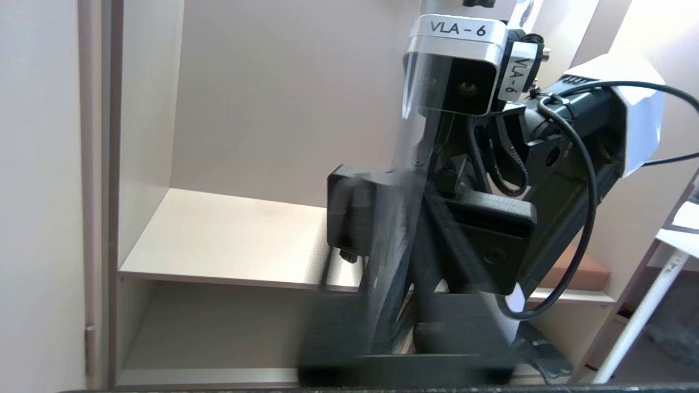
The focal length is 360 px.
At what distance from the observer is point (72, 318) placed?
2.065ft

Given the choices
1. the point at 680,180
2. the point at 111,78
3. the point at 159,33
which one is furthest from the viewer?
the point at 680,180

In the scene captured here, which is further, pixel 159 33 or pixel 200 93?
pixel 200 93

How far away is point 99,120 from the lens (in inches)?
23.83

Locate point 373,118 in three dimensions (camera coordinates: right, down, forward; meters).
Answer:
(0.081, -0.293, 1.283)

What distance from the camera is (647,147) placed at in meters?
0.39

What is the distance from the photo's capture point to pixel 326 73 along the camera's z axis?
3.884 feet

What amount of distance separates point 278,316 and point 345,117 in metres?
0.74

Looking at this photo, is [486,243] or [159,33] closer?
[486,243]

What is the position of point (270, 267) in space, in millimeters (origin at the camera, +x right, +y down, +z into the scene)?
(-217, 182, 960)

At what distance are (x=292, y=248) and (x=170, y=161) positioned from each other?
494 millimetres

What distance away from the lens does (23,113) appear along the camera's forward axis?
0.42 meters

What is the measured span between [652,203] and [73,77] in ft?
4.85

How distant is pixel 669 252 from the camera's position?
3.600 ft

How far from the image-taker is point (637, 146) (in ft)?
1.24

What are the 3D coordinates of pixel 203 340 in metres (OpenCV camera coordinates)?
(-0.445, 0.427, 1.073)

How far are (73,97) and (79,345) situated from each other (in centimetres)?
47.3

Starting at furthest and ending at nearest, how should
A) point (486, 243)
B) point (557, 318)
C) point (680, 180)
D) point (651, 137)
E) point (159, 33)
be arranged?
point (557, 318) → point (680, 180) → point (159, 33) → point (651, 137) → point (486, 243)

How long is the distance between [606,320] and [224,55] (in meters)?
1.49

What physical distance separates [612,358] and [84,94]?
1561 millimetres

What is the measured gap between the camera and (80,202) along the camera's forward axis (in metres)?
0.61

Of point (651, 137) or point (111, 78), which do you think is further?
point (111, 78)

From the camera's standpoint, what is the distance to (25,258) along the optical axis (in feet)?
1.49
